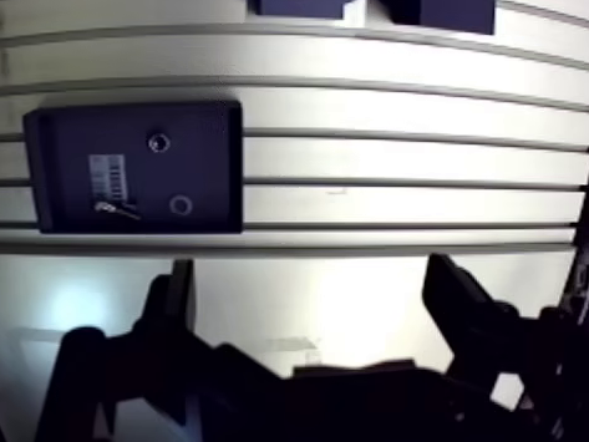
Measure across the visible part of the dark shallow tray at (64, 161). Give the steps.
True size ≈ 20.8 cm
Edges: (29, 166), (242, 166)
Size in the image = 242 - 29 = 213 px
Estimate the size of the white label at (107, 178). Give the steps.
True size ≈ 4.7 cm
Edges: (106, 154), (109, 200)
Size in the image = sqrt((109 - 106)^2 + (200 - 154)^2) = 46 px
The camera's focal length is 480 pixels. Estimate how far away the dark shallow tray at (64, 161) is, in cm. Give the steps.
Distance = focal length * true size / size in the image = 480 * 20.8 / 213 = 46.9 cm
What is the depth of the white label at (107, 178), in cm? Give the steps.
Distance = focal length * true size / size in the image = 480 * 4.7 / 46 = 49.0 cm
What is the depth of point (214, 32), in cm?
42.2
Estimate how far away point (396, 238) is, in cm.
50.2
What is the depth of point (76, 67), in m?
0.432
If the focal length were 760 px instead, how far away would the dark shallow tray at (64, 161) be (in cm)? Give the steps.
Distance = focal length * true size / size in the image = 760 * 20.8 / 213 = 74.2 cm
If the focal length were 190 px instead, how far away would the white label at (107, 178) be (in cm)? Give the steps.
Distance = focal length * true size / size in the image = 190 * 4.7 / 46 = 19.4 cm
